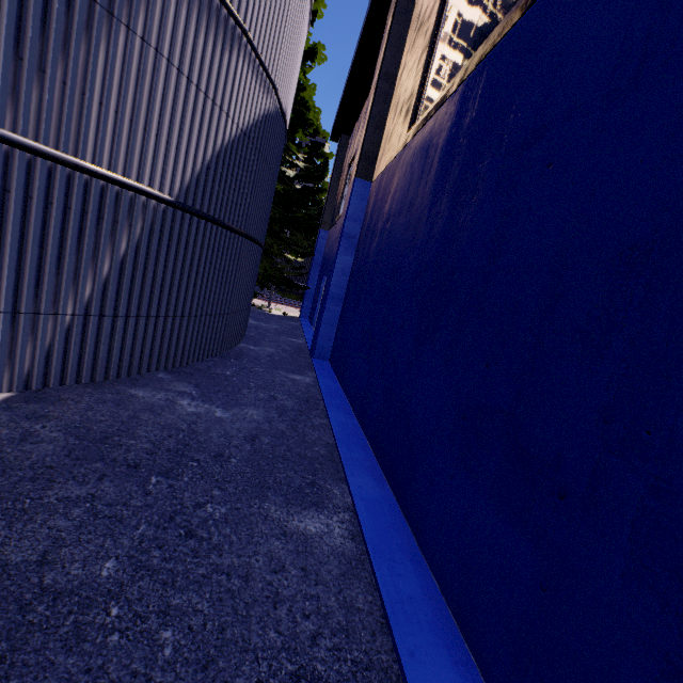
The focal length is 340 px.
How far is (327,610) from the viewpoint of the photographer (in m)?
2.32

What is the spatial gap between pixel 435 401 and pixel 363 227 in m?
6.70

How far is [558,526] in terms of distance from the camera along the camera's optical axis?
1801mm

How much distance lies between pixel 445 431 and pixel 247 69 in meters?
6.90

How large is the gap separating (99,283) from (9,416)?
1895 millimetres

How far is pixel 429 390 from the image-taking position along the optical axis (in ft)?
11.5

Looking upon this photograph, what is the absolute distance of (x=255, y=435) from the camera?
450cm

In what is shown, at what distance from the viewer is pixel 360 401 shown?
5871 mm

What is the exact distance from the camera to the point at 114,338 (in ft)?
16.4

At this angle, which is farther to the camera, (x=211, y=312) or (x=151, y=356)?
(x=211, y=312)

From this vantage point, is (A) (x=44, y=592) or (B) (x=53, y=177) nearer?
(A) (x=44, y=592)

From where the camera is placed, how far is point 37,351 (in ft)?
13.8

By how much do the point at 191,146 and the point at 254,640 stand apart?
6138 millimetres

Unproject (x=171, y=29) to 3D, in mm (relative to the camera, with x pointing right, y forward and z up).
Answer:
(-2260, 4535, 4145)

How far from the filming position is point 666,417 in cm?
143

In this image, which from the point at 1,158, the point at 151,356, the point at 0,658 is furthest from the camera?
the point at 151,356

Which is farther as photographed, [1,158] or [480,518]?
[1,158]

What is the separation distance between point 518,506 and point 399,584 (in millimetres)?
1198

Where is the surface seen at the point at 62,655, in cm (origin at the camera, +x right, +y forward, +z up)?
(-141, 173, -159)

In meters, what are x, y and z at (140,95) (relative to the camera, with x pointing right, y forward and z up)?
(-2.60, 4.42, 3.18)

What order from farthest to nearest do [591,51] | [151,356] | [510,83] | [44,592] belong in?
1. [151,356]
2. [510,83]
3. [591,51]
4. [44,592]

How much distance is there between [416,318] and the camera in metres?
4.24

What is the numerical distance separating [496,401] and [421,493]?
1.32 m
